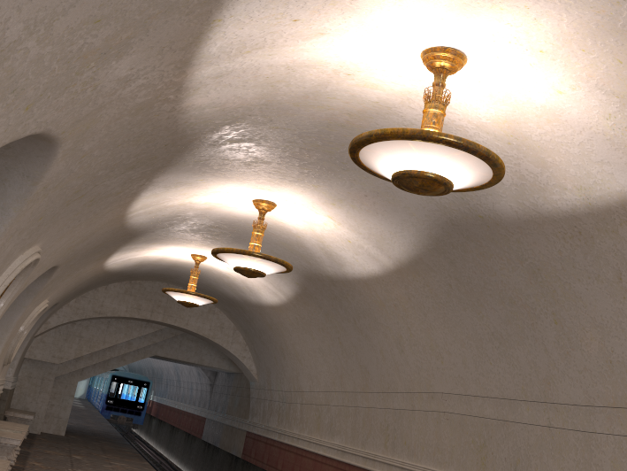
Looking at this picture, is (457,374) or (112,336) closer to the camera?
(457,374)

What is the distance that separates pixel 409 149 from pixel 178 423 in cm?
2707

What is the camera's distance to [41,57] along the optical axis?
10.8 ft

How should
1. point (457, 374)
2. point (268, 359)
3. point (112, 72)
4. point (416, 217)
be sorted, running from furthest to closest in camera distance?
1. point (268, 359)
2. point (457, 374)
3. point (416, 217)
4. point (112, 72)

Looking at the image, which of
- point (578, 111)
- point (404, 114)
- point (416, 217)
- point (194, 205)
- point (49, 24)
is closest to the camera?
point (49, 24)

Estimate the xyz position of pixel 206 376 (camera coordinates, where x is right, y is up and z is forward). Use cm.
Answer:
(-345, -455, 2532)

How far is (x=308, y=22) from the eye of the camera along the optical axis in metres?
4.68

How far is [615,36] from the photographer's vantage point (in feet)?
14.6

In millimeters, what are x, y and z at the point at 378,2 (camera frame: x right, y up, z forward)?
(375, 1332, 4507)

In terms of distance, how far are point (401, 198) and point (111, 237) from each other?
4.70 meters

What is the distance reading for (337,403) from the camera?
1358 cm

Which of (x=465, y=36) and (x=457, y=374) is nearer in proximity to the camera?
(x=465, y=36)

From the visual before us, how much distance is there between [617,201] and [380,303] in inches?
206

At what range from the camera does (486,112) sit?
5.77 metres

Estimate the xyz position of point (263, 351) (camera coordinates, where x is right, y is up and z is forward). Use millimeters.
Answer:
(-1145, -2650, 17846)

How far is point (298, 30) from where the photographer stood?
478 cm

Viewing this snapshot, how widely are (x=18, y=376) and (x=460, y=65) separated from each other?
1644 centimetres

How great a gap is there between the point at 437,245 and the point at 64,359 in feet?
42.0

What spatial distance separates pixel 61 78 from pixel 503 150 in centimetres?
362

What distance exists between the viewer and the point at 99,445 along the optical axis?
1885 cm

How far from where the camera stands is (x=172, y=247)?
534 inches

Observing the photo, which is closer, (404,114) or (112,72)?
(112,72)

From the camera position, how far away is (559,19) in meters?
4.46
